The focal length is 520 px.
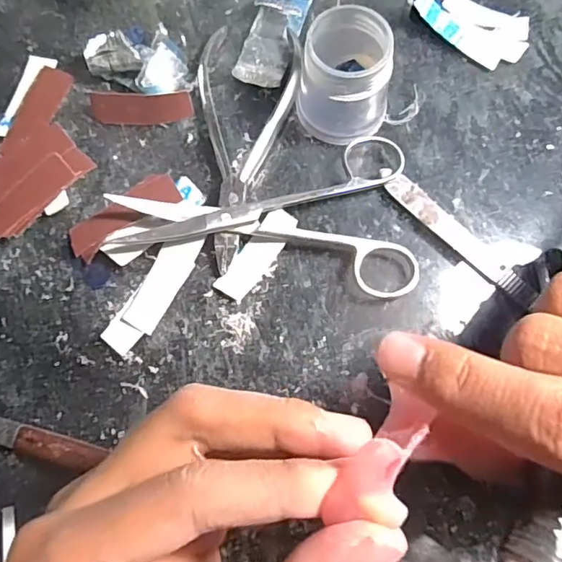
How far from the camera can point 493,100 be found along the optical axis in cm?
25.9

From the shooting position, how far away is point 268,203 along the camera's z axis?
0.769 feet

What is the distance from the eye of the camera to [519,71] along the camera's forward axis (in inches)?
10.29

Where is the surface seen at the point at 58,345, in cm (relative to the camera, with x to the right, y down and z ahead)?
(-9.8, 2.8, 23.5)

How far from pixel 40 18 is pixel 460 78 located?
22.8cm

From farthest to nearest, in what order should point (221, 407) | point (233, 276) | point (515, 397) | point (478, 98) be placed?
1. point (478, 98)
2. point (233, 276)
3. point (221, 407)
4. point (515, 397)

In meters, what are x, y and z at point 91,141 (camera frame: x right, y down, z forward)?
(-0.094, -0.071, 0.257)

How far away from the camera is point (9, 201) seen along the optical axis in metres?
0.242

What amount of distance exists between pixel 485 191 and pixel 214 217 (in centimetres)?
13.1

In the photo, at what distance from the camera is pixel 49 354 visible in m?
0.235

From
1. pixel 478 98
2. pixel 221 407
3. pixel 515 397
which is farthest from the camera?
pixel 478 98

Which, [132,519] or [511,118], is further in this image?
[511,118]

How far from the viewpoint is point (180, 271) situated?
23.9 centimetres

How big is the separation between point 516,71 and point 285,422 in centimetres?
22.9

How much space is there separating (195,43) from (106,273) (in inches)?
5.10

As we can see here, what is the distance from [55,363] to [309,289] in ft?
0.380

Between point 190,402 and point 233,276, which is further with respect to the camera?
point 233,276

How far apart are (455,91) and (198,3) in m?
0.147

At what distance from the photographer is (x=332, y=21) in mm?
221

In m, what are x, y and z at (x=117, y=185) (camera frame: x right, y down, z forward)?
(-0.079, -0.047, 0.251)

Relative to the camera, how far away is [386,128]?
10.01 inches

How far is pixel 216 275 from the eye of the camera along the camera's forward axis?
0.238 m
